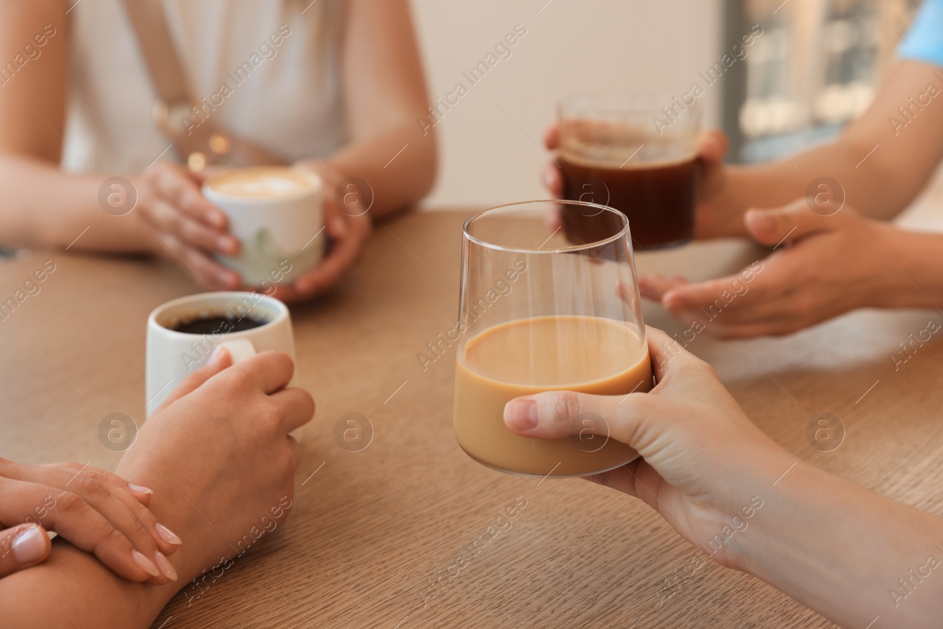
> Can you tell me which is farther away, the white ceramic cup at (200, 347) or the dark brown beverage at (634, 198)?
dark brown beverage
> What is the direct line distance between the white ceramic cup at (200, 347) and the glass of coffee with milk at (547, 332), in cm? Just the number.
18.6
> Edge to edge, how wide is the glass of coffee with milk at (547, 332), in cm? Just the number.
8.1
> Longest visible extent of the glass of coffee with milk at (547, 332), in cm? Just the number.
12.1
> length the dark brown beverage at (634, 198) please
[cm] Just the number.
8.0
